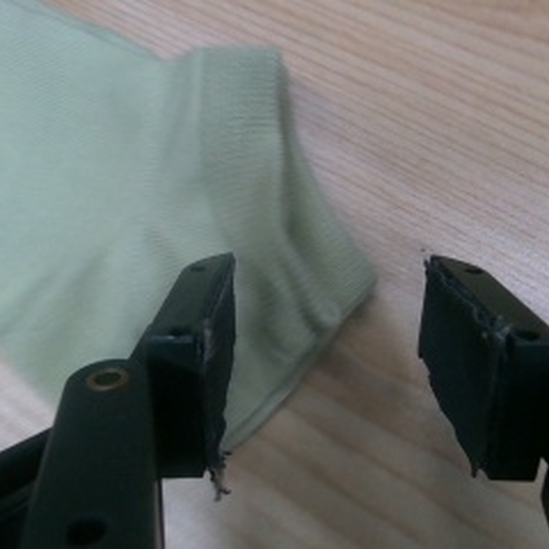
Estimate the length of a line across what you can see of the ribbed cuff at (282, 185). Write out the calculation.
Actual span ≈ 8.2 cm
Edge pixels: (268, 49), (302, 374)
Span in pixels = √((302 - 268)² + (374 - 49)²) = 327 px
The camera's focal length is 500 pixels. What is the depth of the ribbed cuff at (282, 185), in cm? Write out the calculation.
Depth = focal length · actual span / span in pixels = 500 · 8.2 / 327 = 12.5 cm
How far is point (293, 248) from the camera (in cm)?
12.3
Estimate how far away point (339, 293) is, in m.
0.121
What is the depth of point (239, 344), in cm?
11.7
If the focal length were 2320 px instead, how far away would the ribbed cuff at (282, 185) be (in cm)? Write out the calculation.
Depth = focal length · actual span / span in pixels = 2320 · 8.2 / 327 = 58.2 cm
